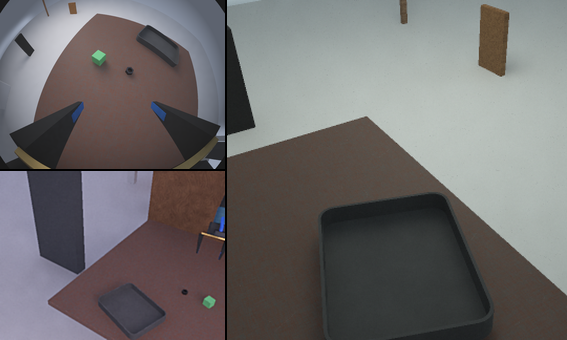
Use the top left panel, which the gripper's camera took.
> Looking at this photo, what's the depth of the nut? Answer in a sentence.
Looking through the camera, the nut is about 294 mm away.
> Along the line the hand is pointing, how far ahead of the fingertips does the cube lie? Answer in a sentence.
For the fingertips to be even with the cube, the arm must advance 170 mm.
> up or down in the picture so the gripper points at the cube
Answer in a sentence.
The gripper, to aim squarely at the cube, must move in the image up.
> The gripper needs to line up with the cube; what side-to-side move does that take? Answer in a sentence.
The side offset from the fingertips to the cube works out to 51 mm left.
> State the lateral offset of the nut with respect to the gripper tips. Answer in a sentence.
The lateral shift required before the jaws line up with the nut is 58 mm right.
